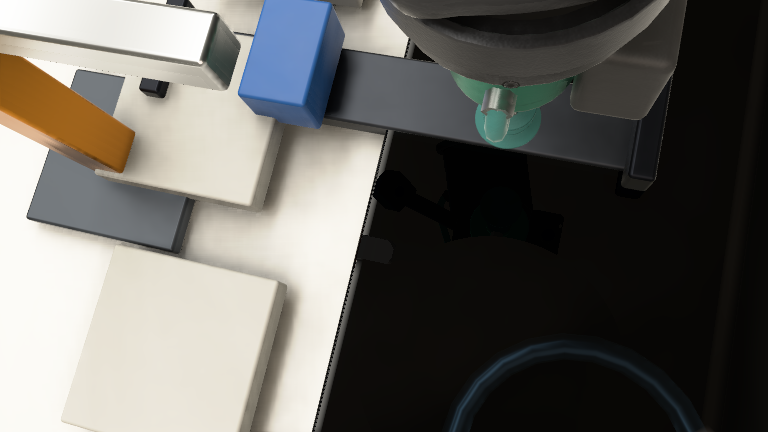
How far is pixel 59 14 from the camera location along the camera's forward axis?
17.8 centimetres

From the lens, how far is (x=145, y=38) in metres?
0.172

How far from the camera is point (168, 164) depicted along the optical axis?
34.3 centimetres

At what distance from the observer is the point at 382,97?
34.2 cm

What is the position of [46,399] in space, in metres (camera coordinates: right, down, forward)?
(-0.177, 0.096, 0.348)

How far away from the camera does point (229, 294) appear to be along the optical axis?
0.322m

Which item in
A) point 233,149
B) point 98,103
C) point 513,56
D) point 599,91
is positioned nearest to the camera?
point 513,56

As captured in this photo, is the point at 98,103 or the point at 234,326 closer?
the point at 234,326

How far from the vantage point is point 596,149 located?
1.046 ft

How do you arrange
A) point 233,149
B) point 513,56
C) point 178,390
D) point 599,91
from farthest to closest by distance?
point 233,149 > point 178,390 > point 599,91 > point 513,56

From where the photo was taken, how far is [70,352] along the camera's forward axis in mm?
352

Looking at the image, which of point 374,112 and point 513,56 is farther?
point 374,112

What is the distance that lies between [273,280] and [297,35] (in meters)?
0.119

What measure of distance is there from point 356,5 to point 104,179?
16.6 cm

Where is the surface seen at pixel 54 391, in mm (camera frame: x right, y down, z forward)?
(-173, 92, 348)

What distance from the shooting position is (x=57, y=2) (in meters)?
0.179

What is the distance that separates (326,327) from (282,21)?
152 mm

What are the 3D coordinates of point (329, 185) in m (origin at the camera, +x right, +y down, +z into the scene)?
(-0.029, -0.016, 0.350)

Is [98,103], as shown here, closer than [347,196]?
No

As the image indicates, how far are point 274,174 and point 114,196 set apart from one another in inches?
3.42

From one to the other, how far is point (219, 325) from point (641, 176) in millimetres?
208

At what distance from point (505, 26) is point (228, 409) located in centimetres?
24.0

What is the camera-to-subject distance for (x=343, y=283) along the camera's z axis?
0.338 m
